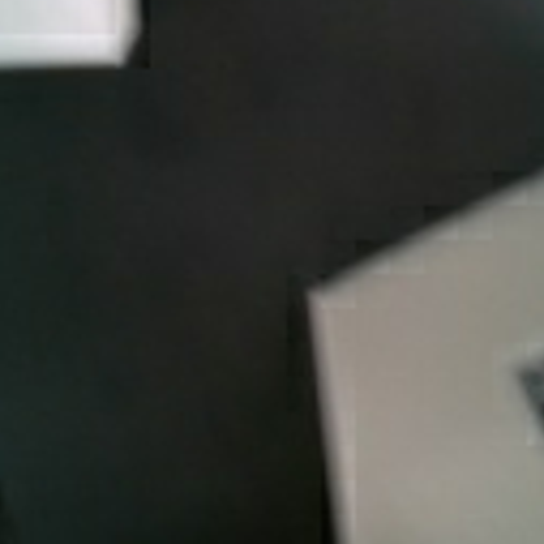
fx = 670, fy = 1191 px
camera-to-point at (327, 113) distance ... 8.4 inches
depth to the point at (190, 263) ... 8.8 inches
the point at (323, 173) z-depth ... 8.6 inches
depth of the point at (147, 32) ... 8.2 inches
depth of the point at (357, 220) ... 8.7 inches
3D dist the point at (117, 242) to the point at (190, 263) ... 0.9 inches
